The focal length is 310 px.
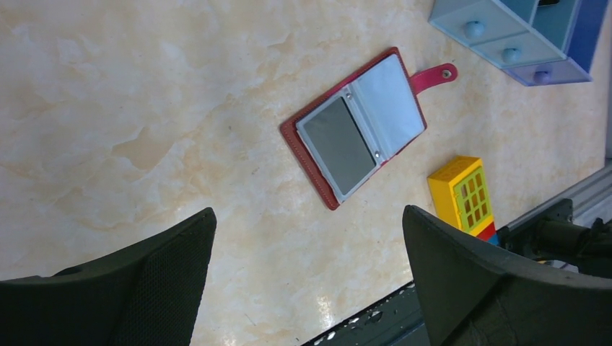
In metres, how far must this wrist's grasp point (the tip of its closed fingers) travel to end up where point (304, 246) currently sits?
0.18

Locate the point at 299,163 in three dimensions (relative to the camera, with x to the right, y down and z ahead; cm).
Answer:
(-1.1, -1.0, 30.4)

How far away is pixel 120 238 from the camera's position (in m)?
0.24

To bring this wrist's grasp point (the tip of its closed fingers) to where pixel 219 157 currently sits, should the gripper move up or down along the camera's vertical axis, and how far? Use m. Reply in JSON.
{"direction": "up", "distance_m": 0.033}

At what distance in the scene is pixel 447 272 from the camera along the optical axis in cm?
10.2

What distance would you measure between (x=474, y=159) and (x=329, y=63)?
0.22m

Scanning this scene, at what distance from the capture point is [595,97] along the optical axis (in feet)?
1.84

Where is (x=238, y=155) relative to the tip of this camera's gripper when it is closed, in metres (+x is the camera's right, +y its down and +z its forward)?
(-0.064, -0.035, 0.126)

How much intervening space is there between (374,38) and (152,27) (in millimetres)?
209

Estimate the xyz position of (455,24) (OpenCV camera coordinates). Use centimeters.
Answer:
(16.1, -16.6, 34.5)

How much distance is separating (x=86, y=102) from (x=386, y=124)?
0.27m

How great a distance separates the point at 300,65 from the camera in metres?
0.29

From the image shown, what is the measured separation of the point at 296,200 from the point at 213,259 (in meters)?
0.09

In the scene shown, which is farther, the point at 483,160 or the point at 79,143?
the point at 483,160

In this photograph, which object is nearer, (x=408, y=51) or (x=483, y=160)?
(x=408, y=51)

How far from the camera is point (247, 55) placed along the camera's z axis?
266mm

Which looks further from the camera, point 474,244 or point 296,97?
point 296,97

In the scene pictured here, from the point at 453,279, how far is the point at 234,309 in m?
0.25

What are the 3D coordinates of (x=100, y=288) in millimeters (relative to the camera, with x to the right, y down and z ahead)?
(-45, 25, 66)

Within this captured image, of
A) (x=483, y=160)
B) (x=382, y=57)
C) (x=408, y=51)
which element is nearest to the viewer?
(x=382, y=57)

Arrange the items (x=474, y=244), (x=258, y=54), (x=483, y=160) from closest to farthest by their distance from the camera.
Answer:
(x=474, y=244)
(x=258, y=54)
(x=483, y=160)

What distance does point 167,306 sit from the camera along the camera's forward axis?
0.10 metres

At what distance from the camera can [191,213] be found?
26.4cm

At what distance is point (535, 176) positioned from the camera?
507 mm

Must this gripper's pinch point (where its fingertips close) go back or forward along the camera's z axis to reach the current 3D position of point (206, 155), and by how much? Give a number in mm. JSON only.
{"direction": "forward", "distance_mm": 113}

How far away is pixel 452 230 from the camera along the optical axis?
111 mm

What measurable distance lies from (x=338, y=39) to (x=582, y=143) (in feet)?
1.80
